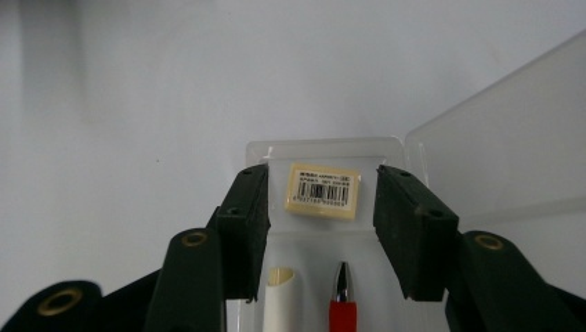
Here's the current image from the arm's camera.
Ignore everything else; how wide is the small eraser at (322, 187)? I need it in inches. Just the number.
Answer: 1.2
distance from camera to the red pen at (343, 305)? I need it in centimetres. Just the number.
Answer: 12.3
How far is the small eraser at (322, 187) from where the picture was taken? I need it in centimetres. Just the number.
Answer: 13.7
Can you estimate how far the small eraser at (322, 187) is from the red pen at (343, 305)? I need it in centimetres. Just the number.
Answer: 5.0
